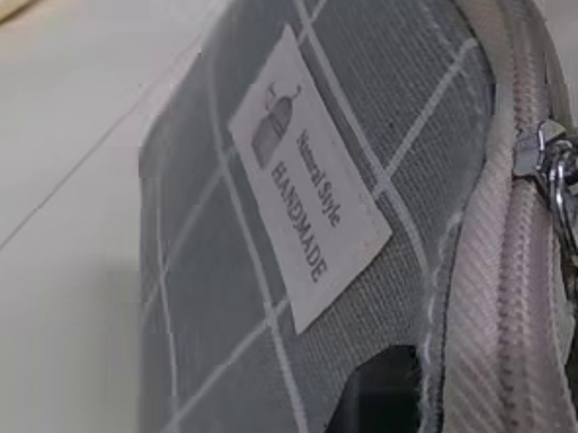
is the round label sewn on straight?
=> the label isn't round, it's four-sided
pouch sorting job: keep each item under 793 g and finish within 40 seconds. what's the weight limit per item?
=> 793 g
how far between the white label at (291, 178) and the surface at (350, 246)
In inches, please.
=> 1.1
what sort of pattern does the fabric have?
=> it has a checked pattern made of thin pale lines.
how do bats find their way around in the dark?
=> many of them make high-pitched calls and listen for the echoes.
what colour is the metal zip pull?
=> silver
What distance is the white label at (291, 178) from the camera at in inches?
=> 5.7
